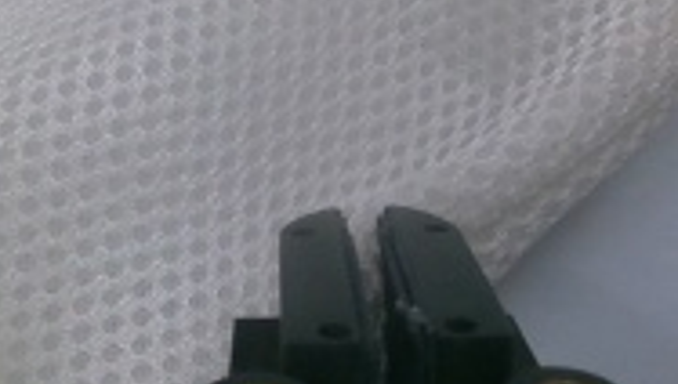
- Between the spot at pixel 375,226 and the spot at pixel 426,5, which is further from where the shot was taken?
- The spot at pixel 426,5
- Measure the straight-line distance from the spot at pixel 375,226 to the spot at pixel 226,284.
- 2.2 cm
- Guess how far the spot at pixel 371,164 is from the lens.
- 12.0 cm
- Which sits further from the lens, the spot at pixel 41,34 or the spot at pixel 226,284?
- The spot at pixel 41,34
